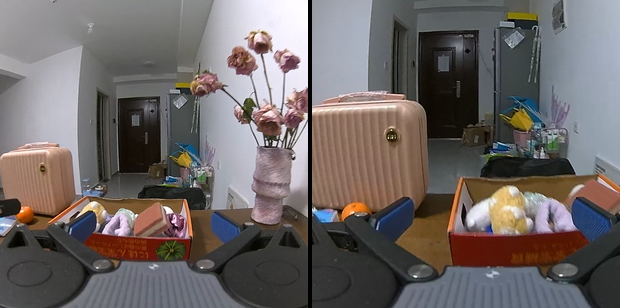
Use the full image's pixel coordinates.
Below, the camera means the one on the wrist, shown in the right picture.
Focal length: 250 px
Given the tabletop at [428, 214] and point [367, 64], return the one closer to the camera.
the tabletop at [428, 214]
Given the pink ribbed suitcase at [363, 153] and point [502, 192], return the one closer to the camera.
point [502, 192]
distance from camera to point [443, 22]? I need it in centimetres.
around 437.4 cm
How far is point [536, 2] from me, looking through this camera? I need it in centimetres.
around 281.0 cm
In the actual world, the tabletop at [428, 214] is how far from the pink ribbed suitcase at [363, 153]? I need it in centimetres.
around 19.3 cm
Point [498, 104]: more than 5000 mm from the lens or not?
no
